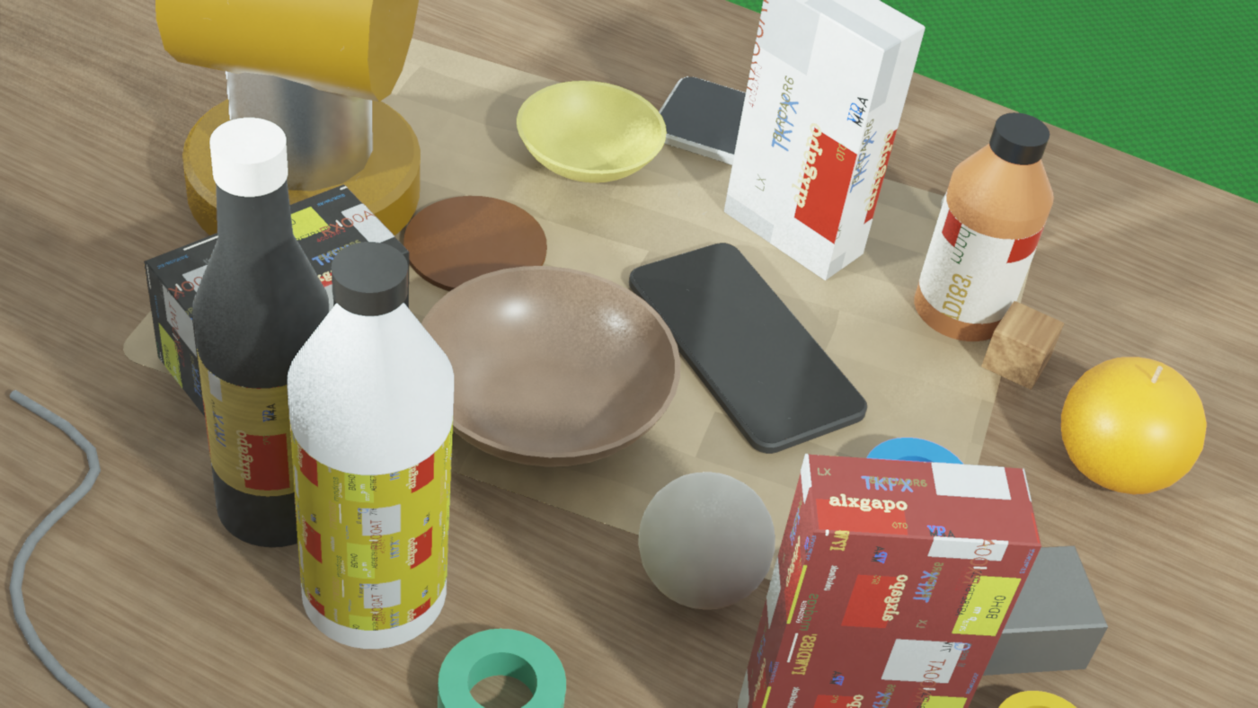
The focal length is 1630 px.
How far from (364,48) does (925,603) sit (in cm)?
41.7

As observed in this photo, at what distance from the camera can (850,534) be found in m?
0.61

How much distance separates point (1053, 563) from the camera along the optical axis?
0.80 metres

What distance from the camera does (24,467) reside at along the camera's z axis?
2.708 ft

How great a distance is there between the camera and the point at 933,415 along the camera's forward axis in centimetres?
91.7

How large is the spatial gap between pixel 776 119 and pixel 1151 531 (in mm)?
312

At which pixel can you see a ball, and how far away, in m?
(706, 540), 0.761 m

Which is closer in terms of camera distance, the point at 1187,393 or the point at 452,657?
the point at 452,657

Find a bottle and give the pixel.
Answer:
(253,332)

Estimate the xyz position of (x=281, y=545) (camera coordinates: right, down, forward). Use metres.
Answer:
(-0.172, 0.095, 0.806)

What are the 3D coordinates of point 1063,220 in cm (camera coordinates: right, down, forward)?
(28.1, -8.6, 105.3)

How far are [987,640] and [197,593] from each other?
0.37 meters

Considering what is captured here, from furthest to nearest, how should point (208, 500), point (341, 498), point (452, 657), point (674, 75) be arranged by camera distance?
point (674, 75) > point (208, 500) > point (452, 657) > point (341, 498)

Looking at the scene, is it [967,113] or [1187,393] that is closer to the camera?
[1187,393]

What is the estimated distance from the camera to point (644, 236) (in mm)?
999

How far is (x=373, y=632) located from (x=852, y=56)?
1.310 feet

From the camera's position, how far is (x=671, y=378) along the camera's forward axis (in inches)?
34.16

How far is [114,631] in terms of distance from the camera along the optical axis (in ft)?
2.50

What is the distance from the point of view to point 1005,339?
3.036 ft
